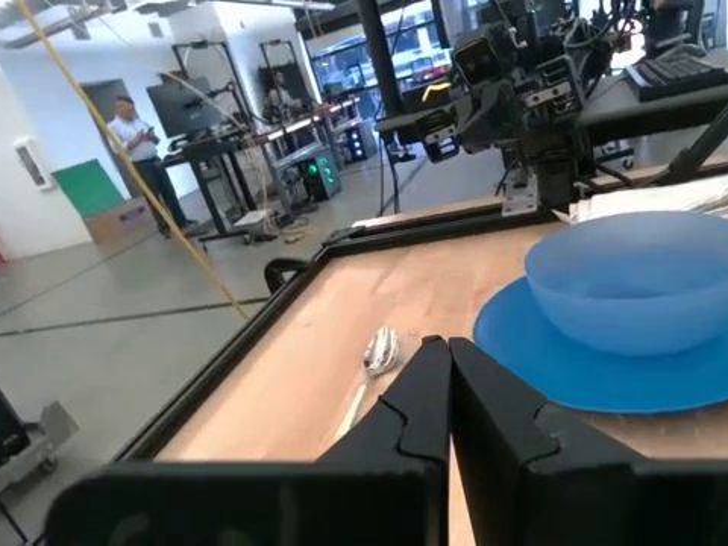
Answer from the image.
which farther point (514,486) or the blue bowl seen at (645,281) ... blue bowl seen at (645,281)
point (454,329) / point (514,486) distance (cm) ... 43.5
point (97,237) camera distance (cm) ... 581.3
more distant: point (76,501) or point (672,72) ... point (672,72)
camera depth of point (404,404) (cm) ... 7.2
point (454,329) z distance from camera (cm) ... 48.9
